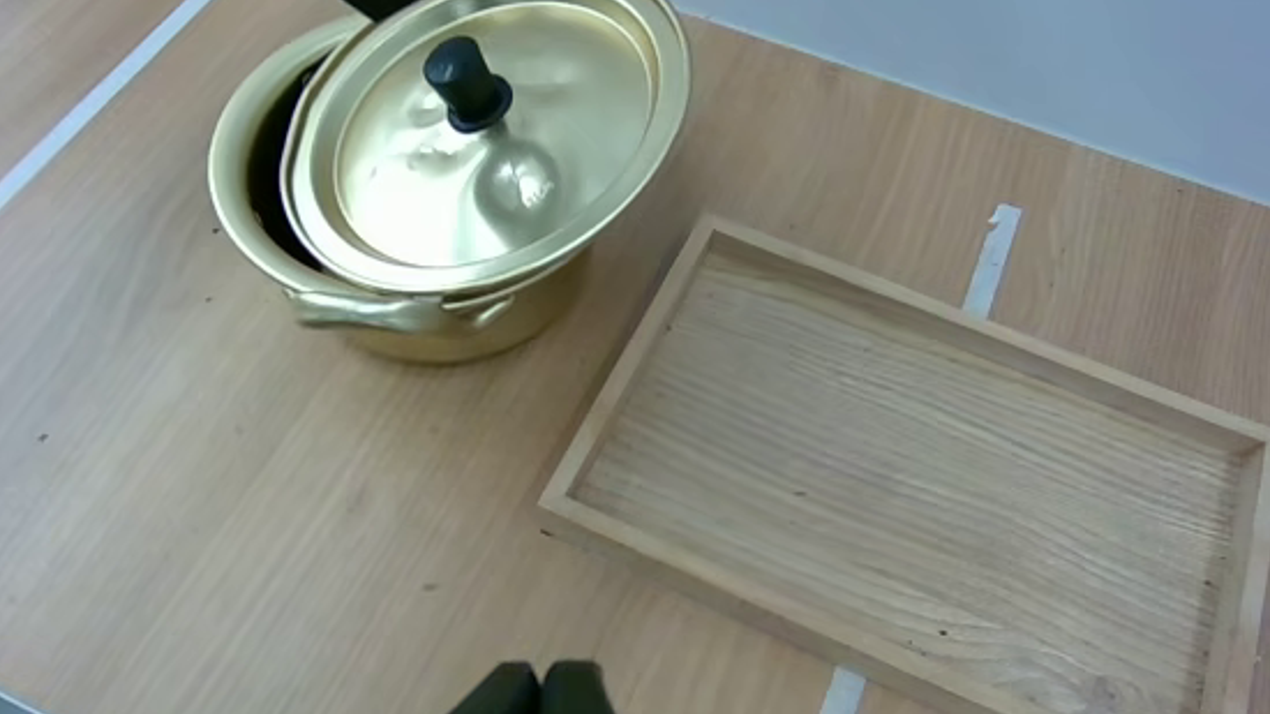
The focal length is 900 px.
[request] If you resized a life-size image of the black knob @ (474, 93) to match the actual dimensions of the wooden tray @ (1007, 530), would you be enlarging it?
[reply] yes
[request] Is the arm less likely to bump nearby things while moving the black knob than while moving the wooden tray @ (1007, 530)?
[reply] yes
